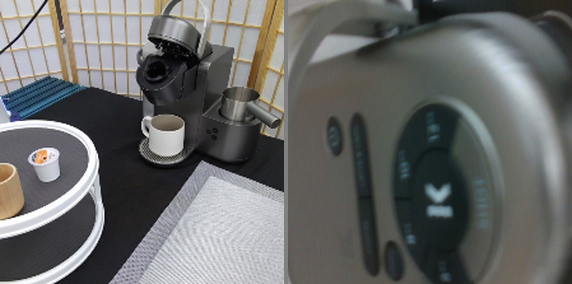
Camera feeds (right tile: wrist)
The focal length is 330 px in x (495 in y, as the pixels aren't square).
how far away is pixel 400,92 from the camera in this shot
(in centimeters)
approximately 15.9 centimeters
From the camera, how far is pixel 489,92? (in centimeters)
approximately 13.3 centimeters
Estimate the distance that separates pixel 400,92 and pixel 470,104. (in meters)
approximately 0.038 meters
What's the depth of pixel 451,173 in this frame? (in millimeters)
approximately 144 millimeters
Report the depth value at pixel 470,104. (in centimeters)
approximately 13.7 centimeters
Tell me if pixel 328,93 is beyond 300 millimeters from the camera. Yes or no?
no
